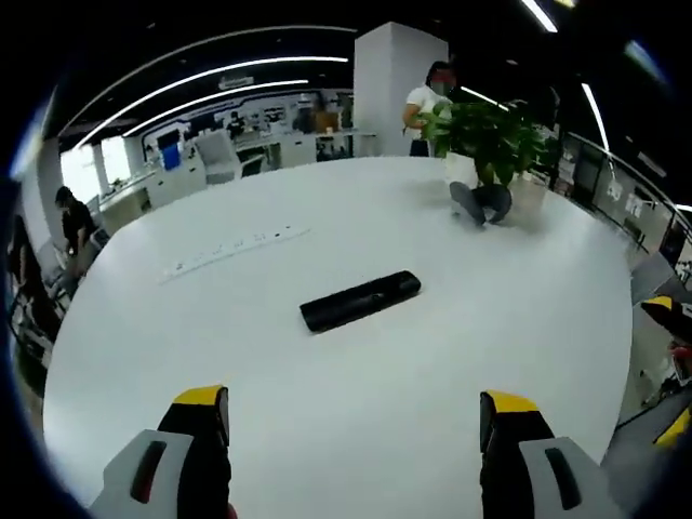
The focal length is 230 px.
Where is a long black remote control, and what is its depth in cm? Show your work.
Pixel: (359, 301)
Endpoints: (356, 285), (367, 315)
Size in the image = √((367 − 356)² + (315 − 285)²) = 32 px
True size ≈ 3.9 cm
Depth = focal length × true size ÷ size in the image = 230 × 3.9 ÷ 32 = 28.0 cm
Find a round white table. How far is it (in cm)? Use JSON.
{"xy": [324, 422], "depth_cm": 16.8}
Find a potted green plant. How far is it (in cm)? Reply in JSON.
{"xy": [492, 135], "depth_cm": 37.8}
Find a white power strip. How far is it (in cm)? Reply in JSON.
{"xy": [233, 251], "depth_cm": 36.6}
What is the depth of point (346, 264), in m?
0.336
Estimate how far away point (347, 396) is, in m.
0.188
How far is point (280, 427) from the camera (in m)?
0.161
